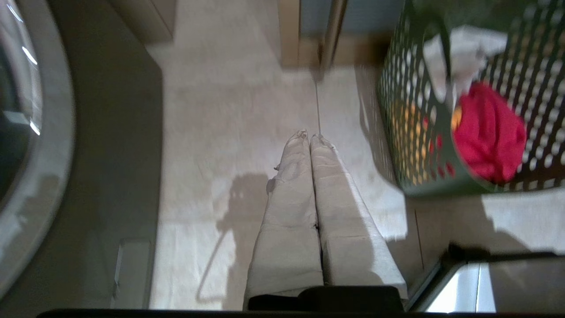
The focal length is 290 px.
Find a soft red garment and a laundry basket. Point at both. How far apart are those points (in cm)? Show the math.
Soft red garment: at (489, 135), depth ≈ 59.2 cm
Laundry basket: at (524, 71), depth ≈ 55.3 cm
Difference in the image plane ≈ 12.9 cm
Depth difference = 59.2 - 55.3 = 3.9 cm
Straight-line distance = √(difference in the image plane² + depth difference²) = √(12.9² + 3.9²) = 13.5 cm
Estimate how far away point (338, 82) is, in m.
0.788
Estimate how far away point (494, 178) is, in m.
0.576
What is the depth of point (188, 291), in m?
0.660
